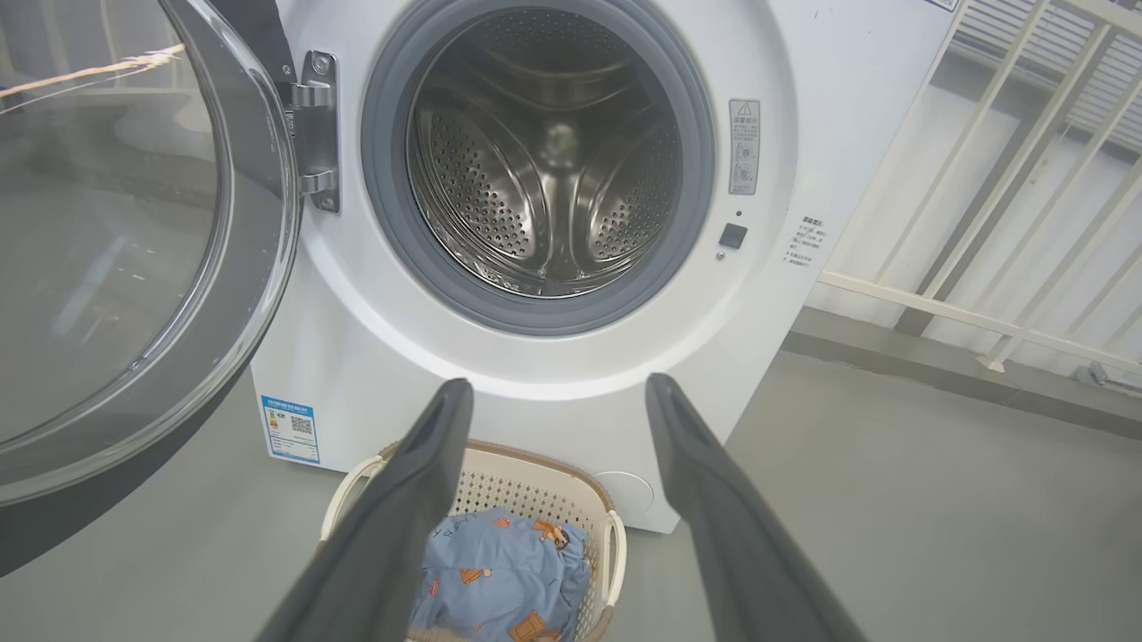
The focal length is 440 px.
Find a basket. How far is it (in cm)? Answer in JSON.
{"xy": [513, 480], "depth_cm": 54.0}
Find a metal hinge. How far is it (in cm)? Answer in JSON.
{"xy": [307, 96], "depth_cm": 34.8}
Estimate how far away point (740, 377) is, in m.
0.476
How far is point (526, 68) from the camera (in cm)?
37.5
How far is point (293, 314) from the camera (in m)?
0.453
